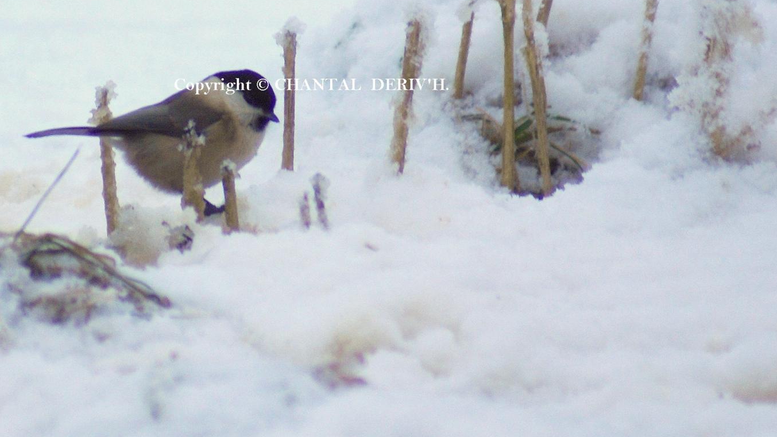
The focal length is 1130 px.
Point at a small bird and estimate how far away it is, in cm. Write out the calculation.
Pixel: (198, 111)
Opposite edges: (29, 137), (275, 104)
Apparent size = √((275 - 29)² + (137 - 104)²) = 248 px
Real size ≈ 12.3 cm
Distance from the camera = focal length × real size / apparent size = 1130 × 12.3 / 248 = 56.0 cm
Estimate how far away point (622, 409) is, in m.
0.31
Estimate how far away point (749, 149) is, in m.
0.44
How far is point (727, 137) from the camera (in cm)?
43.4
